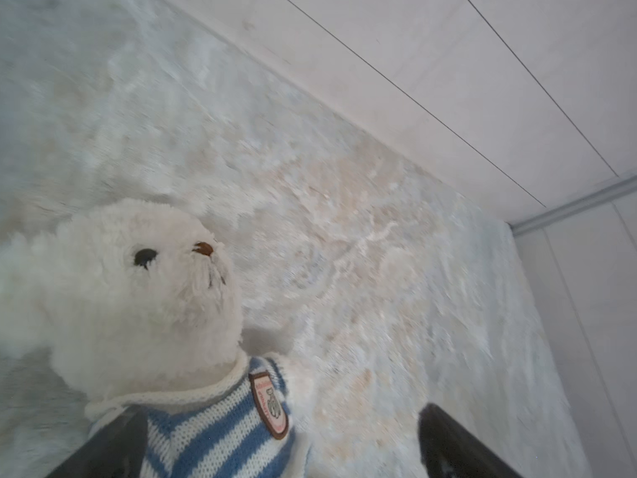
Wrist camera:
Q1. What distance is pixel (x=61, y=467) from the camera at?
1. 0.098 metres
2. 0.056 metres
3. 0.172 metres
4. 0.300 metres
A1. 2

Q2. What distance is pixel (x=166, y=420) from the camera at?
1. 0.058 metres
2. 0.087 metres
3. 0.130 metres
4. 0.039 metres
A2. 3

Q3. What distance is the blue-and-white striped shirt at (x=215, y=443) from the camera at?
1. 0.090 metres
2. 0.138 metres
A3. 2

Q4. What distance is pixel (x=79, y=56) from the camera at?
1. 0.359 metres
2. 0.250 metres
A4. 2

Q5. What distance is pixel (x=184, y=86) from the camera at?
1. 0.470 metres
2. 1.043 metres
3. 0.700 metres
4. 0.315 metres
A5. 4

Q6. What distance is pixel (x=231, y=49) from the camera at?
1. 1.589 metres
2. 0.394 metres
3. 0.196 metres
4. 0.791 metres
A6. 2

